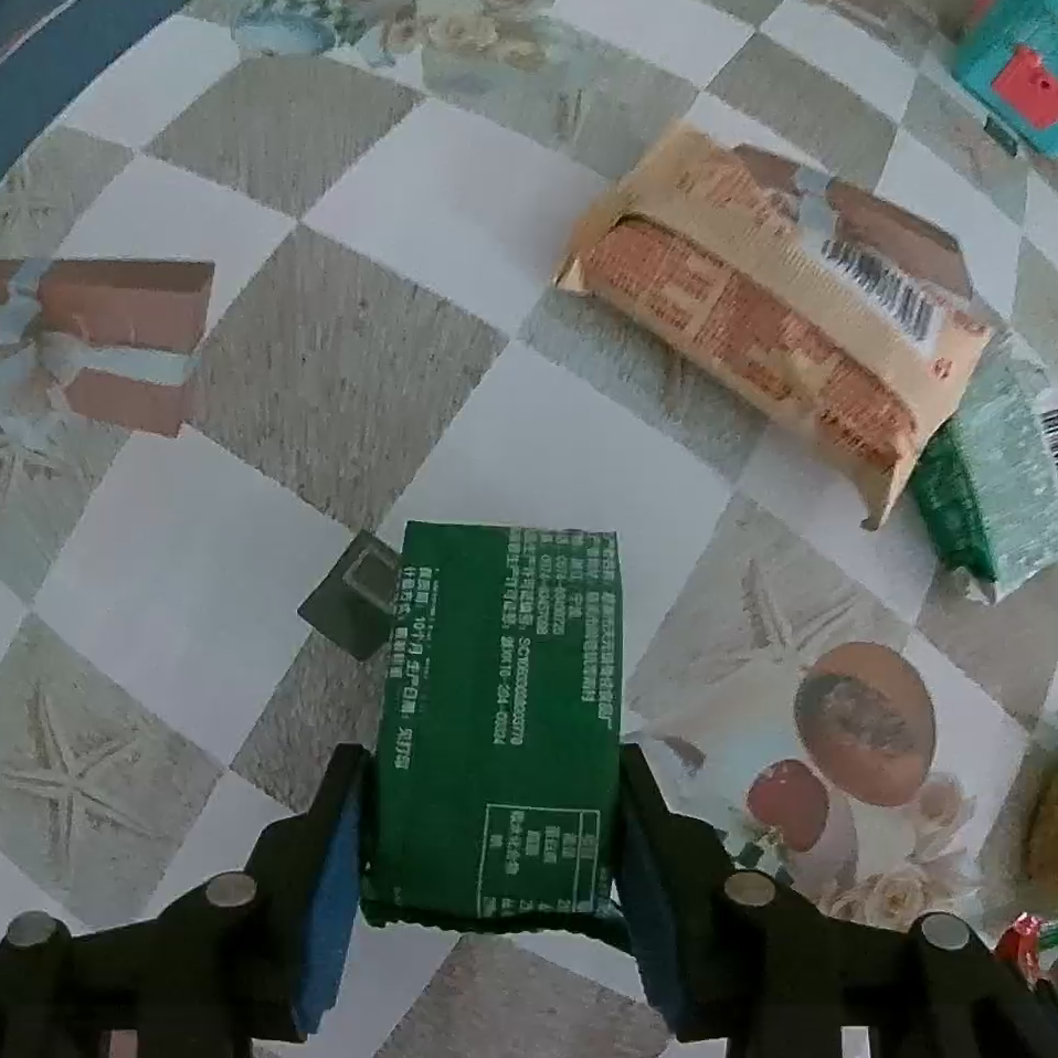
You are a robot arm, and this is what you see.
Suppose the frame gets spun around a half turn. Would the beige cracker pack then be to the right or left of the dark green snack packet at (501, 726)?
Answer:
left
From the camera's view, the beige cracker pack is on which side of the light green packet at (1004, 483): right or left?
Answer:
left
Which border of the image, left or right, is farther from the light green packet at (1004, 483)?
Answer:
left
